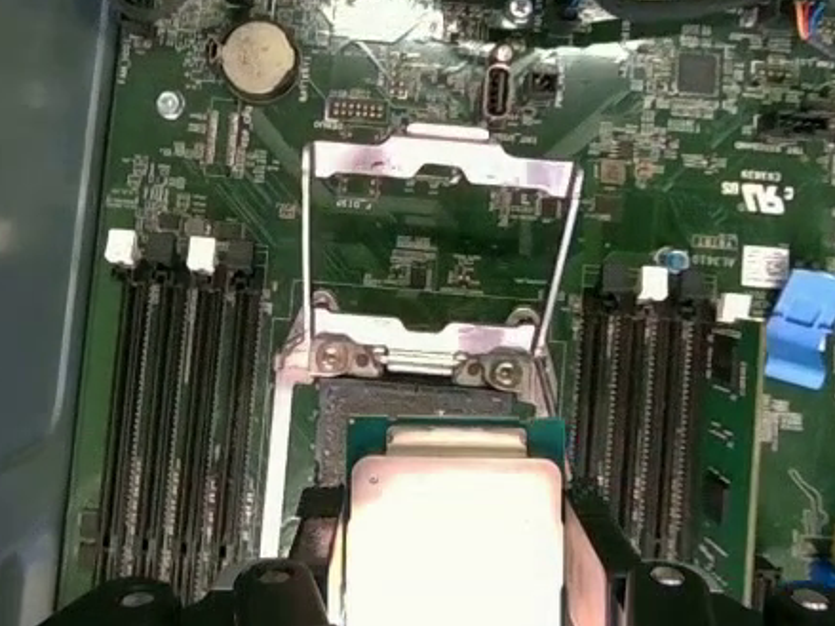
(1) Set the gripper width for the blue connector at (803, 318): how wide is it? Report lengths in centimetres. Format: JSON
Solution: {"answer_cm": 1.6}
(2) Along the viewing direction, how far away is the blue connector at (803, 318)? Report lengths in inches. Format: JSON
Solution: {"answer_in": 8.1}
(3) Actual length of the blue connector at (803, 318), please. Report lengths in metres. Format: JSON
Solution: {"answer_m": 0.030}
